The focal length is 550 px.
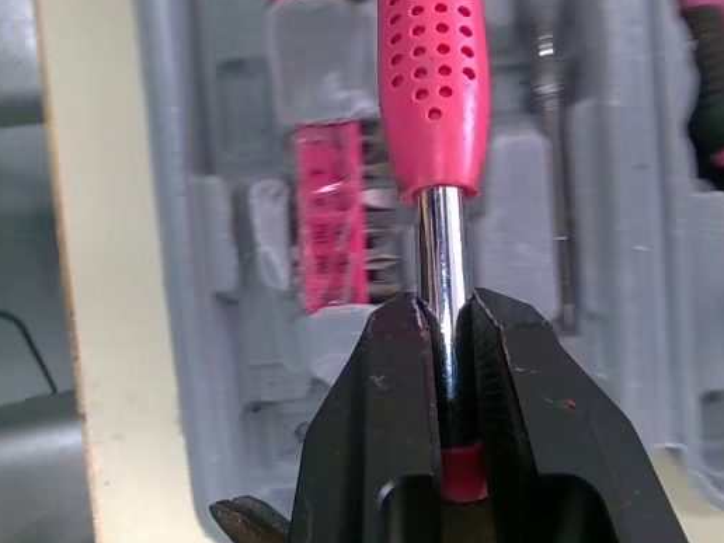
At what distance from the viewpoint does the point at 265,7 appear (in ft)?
0.490

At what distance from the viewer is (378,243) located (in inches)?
5.72

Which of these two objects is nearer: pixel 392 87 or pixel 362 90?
pixel 392 87

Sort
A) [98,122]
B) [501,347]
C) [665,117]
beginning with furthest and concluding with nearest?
[98,122]
[665,117]
[501,347]

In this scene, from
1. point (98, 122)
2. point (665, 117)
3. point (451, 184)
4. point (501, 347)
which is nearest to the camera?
point (501, 347)

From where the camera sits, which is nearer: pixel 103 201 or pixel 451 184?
pixel 451 184

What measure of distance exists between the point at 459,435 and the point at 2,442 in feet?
0.988

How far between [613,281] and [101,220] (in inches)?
5.70

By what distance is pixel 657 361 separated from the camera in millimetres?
136

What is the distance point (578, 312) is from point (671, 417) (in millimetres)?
35

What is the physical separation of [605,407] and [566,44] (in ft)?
0.359

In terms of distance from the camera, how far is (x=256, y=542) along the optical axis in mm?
77

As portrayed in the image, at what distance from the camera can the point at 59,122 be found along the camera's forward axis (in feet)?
0.541

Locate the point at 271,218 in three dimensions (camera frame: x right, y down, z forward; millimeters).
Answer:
(-24, -14, 146)

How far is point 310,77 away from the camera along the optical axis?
0.139 meters

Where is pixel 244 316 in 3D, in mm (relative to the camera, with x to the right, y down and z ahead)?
(-32, 12, 152)

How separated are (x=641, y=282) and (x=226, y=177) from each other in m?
0.112

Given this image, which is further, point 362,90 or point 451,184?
point 362,90

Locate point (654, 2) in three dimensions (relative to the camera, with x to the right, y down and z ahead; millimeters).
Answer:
(73, -68, 132)

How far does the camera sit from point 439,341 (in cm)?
8.9

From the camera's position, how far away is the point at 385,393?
66mm

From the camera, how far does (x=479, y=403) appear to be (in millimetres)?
82

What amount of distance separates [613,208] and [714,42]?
49 millimetres
